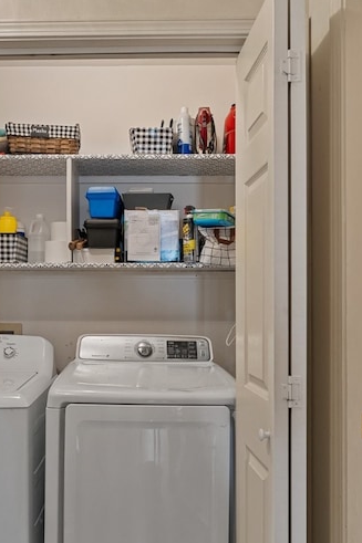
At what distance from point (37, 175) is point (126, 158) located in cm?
52

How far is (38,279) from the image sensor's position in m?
2.70

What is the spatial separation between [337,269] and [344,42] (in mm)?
577

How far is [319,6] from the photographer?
1.77m

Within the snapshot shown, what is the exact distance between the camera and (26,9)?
5.99 feet

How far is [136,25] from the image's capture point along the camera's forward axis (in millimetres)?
1847

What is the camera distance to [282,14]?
1457 millimetres

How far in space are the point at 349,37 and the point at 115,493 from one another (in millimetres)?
1500

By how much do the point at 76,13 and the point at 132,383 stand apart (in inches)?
48.3

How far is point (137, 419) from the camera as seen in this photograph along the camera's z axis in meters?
1.85

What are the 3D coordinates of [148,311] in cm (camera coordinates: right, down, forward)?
(-16, 20, 273)

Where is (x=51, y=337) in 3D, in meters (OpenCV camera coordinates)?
(-0.63, 0.32, 2.69)

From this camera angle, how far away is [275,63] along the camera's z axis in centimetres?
143

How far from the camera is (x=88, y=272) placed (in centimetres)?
270

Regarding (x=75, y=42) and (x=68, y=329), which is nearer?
(x=75, y=42)

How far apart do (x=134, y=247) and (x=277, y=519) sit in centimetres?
139

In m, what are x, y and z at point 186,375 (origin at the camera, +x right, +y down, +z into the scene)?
(0.02, 0.41, 2.19)

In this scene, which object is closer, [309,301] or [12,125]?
[309,301]

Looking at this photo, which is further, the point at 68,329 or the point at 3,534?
the point at 68,329

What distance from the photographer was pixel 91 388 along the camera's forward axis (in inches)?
74.1

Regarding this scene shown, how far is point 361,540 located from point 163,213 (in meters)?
1.49
